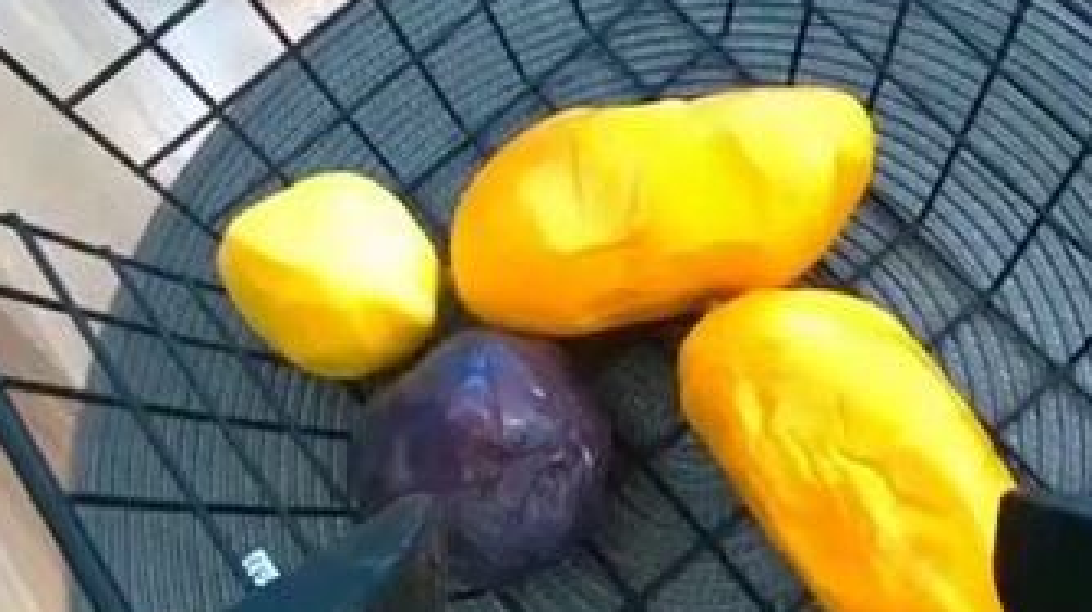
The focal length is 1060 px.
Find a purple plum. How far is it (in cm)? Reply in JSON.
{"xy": [495, 450], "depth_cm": 24.9}
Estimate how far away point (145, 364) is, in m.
0.331
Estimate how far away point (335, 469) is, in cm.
31.1
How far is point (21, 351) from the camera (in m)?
0.339
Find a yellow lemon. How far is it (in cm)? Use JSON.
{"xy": [331, 270], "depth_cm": 28.1}
